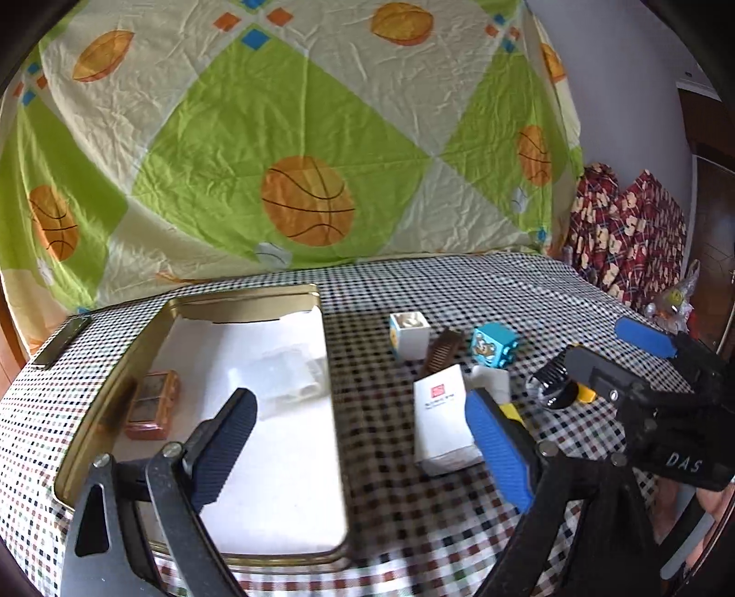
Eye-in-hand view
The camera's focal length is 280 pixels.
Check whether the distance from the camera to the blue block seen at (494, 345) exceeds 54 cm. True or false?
false
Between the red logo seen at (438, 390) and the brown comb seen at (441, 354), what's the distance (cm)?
Estimated: 7.6 cm.
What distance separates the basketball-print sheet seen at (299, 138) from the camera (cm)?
Maybe 37.3 cm.
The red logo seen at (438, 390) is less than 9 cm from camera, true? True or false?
false
